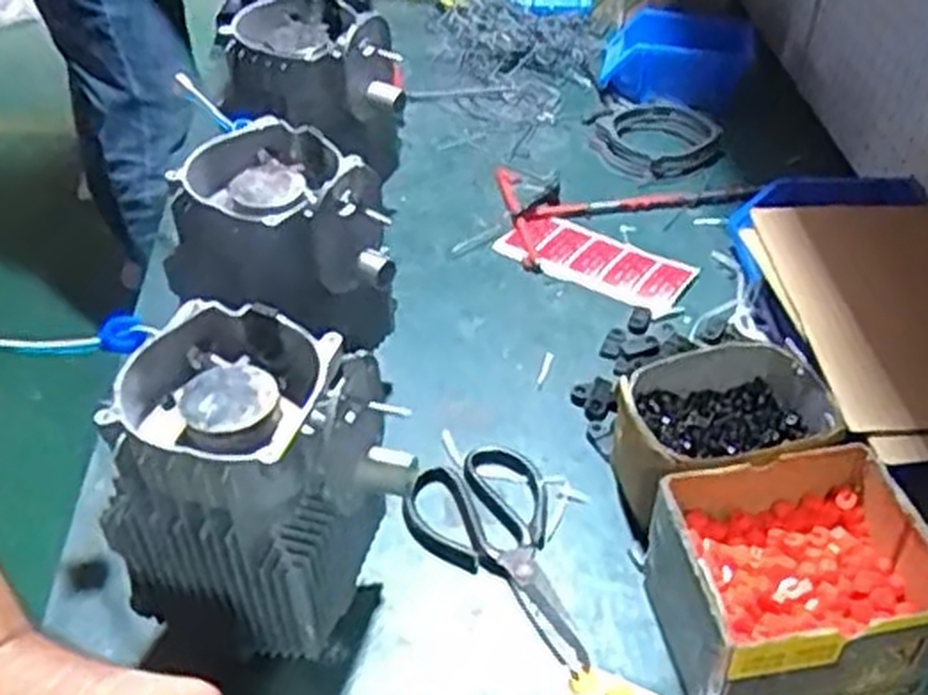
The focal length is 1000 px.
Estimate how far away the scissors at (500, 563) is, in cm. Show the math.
Edge pixels: (401, 501), (591, 666)
True size across the view ≈ 17.8 cm
Size in the image = sqrt((591 - 401)^2 + (666 - 501)^2) = 252 px
Depth = focal length * true size / size in the image = 1000 * 17.8 / 252 = 70.6 cm
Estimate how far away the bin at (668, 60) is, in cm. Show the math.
Edge pixels: (606, 44), (750, 67)
True size across the view ≈ 18.0 cm
Size in the image = sqrt((750 - 606)^2 + (67 - 44)^2) = 146 px
Depth = focal length * true size / size in the image = 1000 * 18.0 / 146 = 123.3 cm
